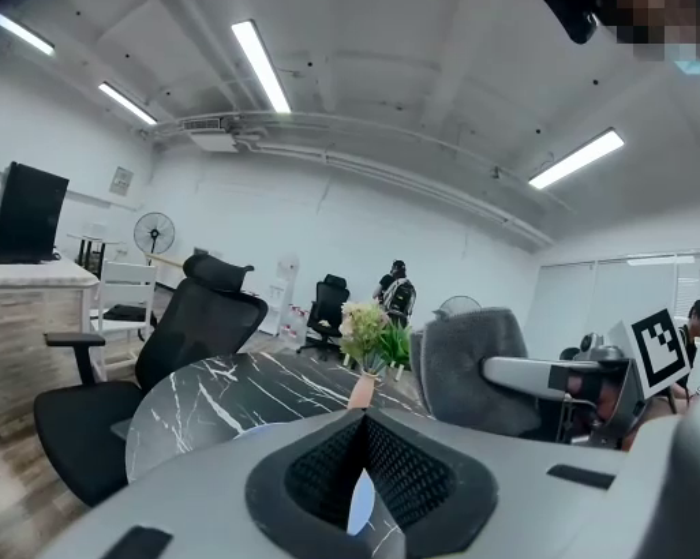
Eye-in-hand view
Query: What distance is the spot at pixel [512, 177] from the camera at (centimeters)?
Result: About 248.8 centimeters from the camera.
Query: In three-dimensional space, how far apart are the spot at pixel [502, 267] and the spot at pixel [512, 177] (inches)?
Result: Estimated: 58.0 inches.
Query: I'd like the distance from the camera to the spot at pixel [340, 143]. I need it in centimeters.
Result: Its depth is about 306.4 centimeters.
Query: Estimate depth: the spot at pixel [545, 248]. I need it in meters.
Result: Somewhere near 2.819 meters.
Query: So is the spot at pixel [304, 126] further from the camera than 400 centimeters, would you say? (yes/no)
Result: no
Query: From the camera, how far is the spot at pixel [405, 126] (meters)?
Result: The depth is 2.834 meters.
